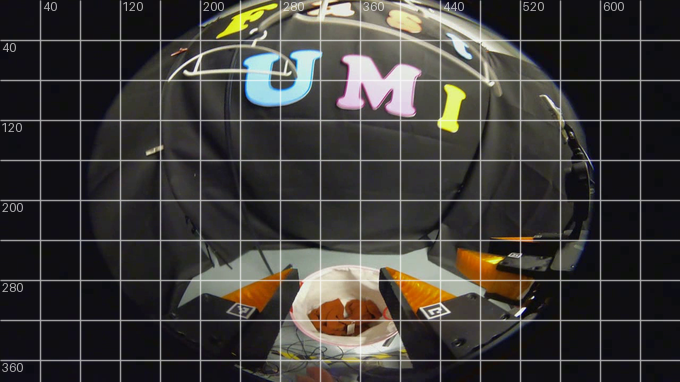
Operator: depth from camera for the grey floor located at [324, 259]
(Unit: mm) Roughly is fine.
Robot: approximately 1062 mm
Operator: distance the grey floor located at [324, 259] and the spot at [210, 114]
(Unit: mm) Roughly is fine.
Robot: approximately 1165 mm
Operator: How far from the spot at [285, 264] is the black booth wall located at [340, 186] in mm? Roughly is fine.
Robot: approximately 720 mm
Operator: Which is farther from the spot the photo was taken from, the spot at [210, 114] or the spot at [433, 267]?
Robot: the spot at [433, 267]
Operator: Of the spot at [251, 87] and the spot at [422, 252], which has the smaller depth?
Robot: the spot at [251, 87]
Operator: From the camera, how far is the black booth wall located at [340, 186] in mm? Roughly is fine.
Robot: approximately 783 mm
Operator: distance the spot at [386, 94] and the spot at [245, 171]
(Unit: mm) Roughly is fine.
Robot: approximately 729 mm
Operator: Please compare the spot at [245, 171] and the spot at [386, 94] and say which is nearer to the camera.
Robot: the spot at [386, 94]
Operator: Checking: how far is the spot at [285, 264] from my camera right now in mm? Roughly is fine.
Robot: approximately 1013 mm
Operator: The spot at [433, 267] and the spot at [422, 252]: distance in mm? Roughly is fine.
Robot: approximately 153 mm
